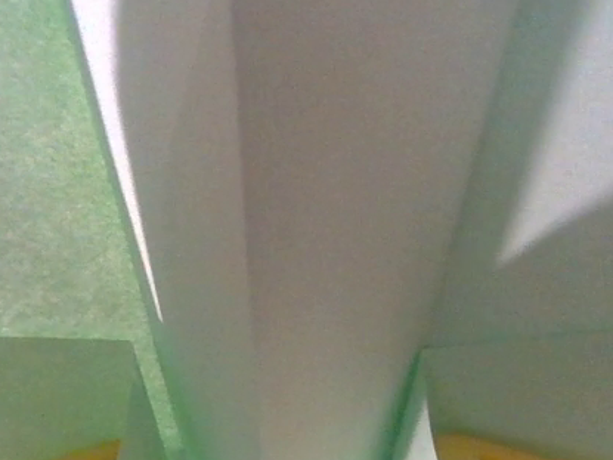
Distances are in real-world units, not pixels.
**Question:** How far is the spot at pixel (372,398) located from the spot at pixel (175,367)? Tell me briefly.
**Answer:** Roughly 33 mm.

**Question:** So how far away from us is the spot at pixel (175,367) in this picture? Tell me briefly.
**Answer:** 94 mm from the camera.

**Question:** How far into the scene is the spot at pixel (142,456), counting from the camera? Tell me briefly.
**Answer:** Depth: 87 mm.

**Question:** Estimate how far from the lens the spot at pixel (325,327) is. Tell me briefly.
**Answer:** 91 mm, roughly.

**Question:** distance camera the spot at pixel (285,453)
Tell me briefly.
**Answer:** 91 mm, roughly.

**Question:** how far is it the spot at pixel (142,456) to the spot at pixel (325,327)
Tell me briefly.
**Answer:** Somewhere around 35 mm.

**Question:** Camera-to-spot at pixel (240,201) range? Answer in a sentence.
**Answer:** The depth is 85 mm.

